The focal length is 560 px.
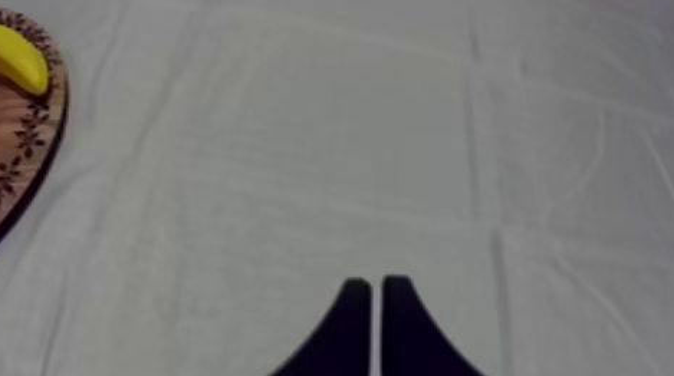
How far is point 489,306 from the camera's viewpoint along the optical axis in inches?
12.17

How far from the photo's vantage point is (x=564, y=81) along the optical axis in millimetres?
474

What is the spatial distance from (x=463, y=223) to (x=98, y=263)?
0.728ft

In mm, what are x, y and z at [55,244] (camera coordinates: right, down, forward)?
(-164, 32, 293)

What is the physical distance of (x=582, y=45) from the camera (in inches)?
20.59

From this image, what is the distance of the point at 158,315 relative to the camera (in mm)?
276

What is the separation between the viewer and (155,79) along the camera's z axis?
396 millimetres

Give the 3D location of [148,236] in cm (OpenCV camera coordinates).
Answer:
(-10.8, 2.7, 30.7)

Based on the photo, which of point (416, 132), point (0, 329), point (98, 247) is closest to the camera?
point (0, 329)

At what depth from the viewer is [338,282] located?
0.996 ft

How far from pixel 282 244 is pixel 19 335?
15.8 cm

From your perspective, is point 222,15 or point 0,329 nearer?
point 0,329

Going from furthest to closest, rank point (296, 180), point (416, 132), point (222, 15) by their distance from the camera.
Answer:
1. point (222, 15)
2. point (416, 132)
3. point (296, 180)

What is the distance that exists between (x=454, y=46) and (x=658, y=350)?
30.8cm

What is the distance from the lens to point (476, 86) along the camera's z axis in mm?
443

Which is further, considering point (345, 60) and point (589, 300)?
point (345, 60)

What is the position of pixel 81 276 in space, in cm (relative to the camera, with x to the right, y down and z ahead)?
(-14.2, 4.8, 28.3)

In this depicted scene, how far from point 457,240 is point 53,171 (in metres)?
0.261

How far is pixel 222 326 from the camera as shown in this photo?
276 millimetres

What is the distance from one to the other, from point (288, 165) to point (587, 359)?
22.0 centimetres

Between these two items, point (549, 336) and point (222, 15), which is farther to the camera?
point (222, 15)

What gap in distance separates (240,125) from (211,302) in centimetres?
13.6

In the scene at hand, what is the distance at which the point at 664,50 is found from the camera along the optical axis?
0.558 metres
